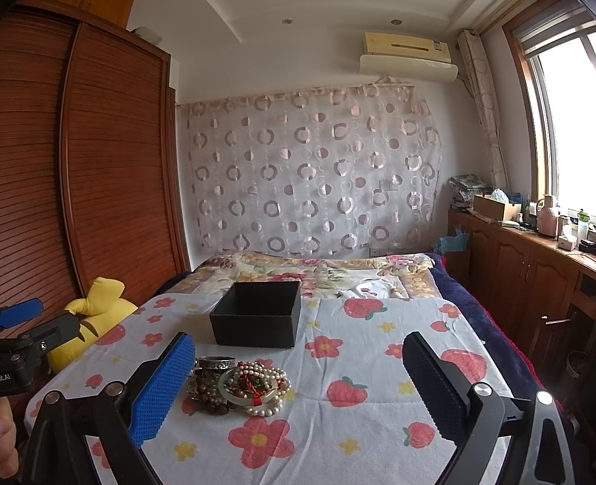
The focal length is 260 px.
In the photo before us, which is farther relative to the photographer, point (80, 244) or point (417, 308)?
point (80, 244)

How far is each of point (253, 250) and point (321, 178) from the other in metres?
0.896

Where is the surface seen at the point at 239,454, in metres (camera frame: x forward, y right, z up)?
(0.183, -0.059, -0.206)

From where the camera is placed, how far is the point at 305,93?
1968 mm

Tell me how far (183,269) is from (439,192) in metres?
2.140

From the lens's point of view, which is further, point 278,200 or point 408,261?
point 278,200

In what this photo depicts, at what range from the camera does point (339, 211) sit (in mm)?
2188

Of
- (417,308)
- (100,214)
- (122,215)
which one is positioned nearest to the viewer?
(417,308)

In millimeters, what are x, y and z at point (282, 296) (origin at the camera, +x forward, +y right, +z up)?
(464, -28, -98)

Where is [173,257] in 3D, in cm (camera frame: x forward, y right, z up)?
(138.2, -73.4, -8.0)

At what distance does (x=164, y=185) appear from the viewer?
4.233 ft

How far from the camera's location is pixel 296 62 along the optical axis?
6.239 feet

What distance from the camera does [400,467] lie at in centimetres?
15.2

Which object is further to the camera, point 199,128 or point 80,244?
point 199,128

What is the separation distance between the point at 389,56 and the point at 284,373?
7.397 ft

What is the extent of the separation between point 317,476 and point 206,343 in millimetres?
280

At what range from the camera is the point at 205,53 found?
1.939m

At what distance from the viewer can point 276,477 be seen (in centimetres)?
15.7

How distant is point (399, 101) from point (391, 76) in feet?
0.858

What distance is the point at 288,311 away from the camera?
0.461 m

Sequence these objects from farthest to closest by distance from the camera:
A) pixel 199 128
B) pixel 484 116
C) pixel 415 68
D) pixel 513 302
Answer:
pixel 199 128 > pixel 415 68 > pixel 484 116 > pixel 513 302

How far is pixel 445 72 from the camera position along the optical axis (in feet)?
5.237

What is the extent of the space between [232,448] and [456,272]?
193.5 cm
